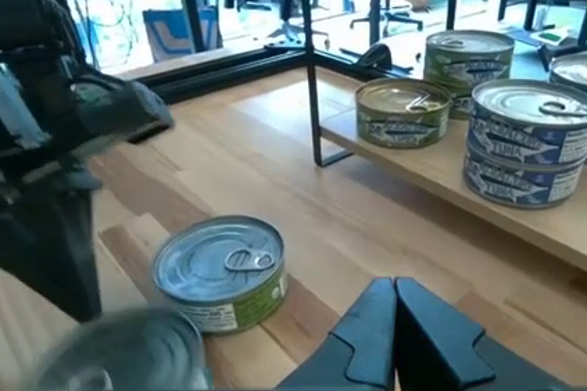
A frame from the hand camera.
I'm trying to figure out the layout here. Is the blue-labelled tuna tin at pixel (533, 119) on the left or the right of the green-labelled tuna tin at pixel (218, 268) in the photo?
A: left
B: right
B
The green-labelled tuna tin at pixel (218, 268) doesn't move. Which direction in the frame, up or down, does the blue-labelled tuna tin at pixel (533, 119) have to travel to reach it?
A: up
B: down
B
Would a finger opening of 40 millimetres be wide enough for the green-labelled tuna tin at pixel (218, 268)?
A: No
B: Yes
A
